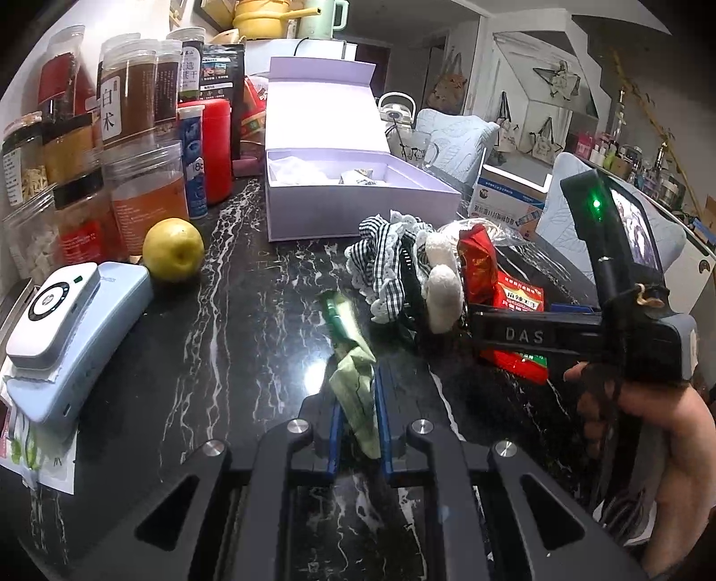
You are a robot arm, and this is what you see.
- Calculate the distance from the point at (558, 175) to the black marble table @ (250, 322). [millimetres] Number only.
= 818
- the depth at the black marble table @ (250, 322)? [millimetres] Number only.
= 179
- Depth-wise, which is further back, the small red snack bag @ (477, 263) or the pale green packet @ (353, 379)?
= small red snack bag
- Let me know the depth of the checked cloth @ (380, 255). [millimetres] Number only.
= 179
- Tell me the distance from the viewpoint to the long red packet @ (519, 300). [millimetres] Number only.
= 223
